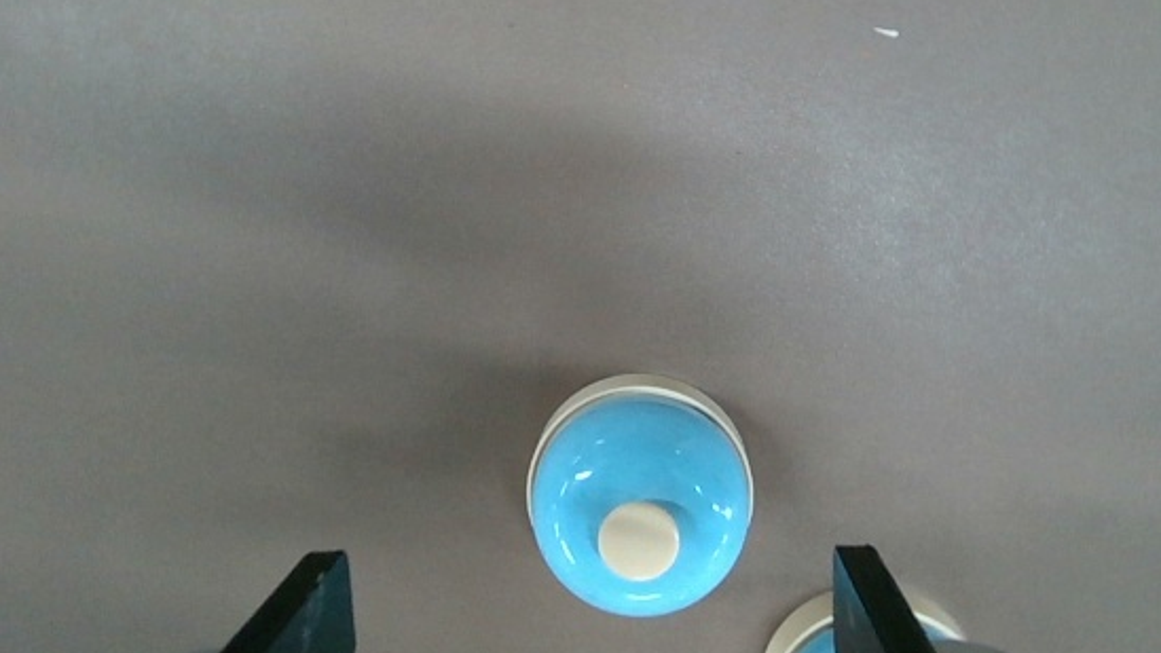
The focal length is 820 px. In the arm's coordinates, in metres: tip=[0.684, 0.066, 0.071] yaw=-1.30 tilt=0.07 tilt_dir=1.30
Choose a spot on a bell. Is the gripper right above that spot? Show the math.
Bell: pixel (641, 491)
Spot straight below the gripper: (608, 500)
Gap right in the image ≈ 0.008 m
Gap up in the image ≈ 0.002 m
Image right, in the arm's axes = (cos(yaw), sin(yaw)) = (cos(-1.30), sin(-1.30)) = (0.267, -0.964)
Image up, in the arm's axes = (-sin(yaw), cos(yaw)) = (0.964, 0.267)
Move = gap right * image right + gap up * image up = 0.008 * (0.267, -0.964) + 0.002 * (0.964, 0.267) = (0.004, -0.007) m
New position = tip + move = (0.684, 0.066) + (0.004, -0.007) = (0.688, 0.059) m
Length of the move = sqrt(0.004^2 + (-0.007)^2) = 0.008 m
Lined up (within 0.02 m)? 0.008 < 0.02, so yes
